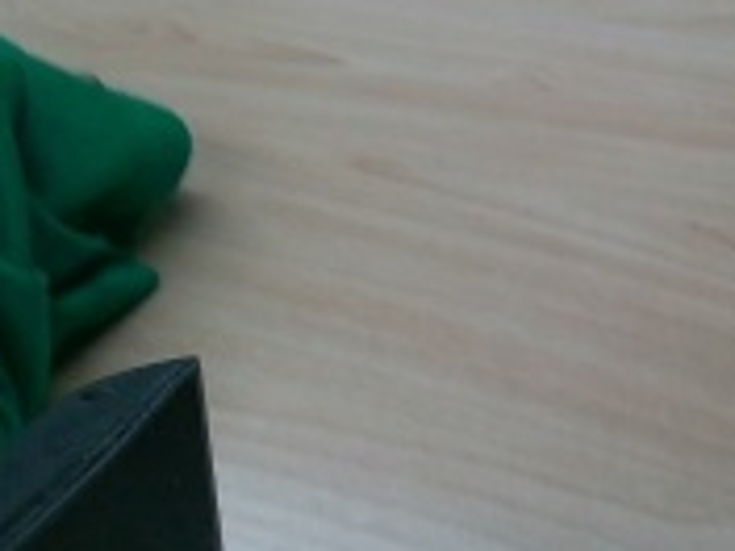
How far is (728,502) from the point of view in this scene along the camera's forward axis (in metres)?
0.195

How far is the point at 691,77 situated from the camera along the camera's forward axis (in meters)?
0.310

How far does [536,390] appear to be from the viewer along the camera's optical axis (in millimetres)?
230

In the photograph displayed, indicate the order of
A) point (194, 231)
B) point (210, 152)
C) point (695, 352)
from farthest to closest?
point (210, 152) > point (194, 231) > point (695, 352)

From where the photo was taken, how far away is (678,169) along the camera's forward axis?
27.8cm

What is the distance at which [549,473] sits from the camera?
212 mm

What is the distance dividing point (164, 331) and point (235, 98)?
11.5 cm

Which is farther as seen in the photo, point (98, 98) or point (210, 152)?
point (210, 152)

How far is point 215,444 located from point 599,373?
101mm

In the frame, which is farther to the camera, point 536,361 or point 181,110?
point 181,110

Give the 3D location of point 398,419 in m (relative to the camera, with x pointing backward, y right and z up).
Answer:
(-0.235, 0.009, -0.037)

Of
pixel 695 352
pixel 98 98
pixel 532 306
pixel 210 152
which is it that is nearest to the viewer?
pixel 695 352

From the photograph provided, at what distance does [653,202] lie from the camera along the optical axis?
0.882ft

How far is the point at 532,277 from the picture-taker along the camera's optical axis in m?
0.259

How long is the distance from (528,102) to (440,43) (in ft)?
0.180

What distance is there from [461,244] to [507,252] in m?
0.015

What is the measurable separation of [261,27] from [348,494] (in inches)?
9.09

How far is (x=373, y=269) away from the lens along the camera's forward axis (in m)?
0.276

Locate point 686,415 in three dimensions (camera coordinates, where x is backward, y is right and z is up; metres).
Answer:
(-0.214, 0.079, -0.035)

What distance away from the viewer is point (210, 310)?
11.00 inches

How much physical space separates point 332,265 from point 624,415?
0.341 ft

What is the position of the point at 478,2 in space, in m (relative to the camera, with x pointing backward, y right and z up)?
(-0.373, 0.046, 0.111)
